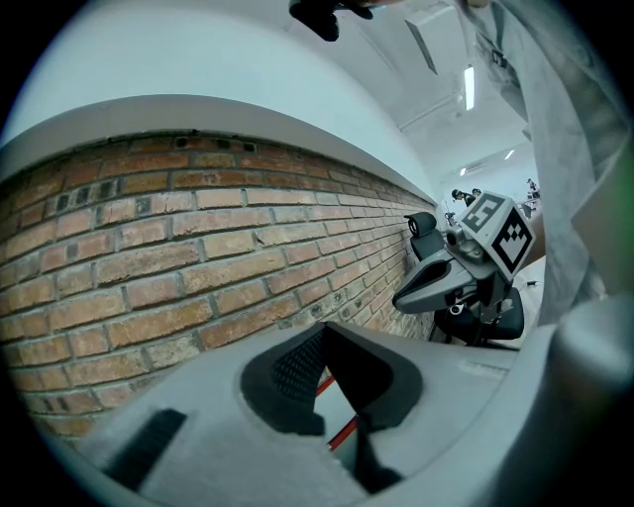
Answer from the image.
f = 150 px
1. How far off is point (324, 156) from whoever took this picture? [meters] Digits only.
0.601
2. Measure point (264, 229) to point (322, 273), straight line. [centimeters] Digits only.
21.6
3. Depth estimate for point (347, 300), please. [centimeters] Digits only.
50.2
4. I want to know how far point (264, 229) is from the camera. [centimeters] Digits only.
36.8
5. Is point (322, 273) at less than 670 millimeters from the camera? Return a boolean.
True
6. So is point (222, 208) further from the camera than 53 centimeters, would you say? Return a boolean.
False
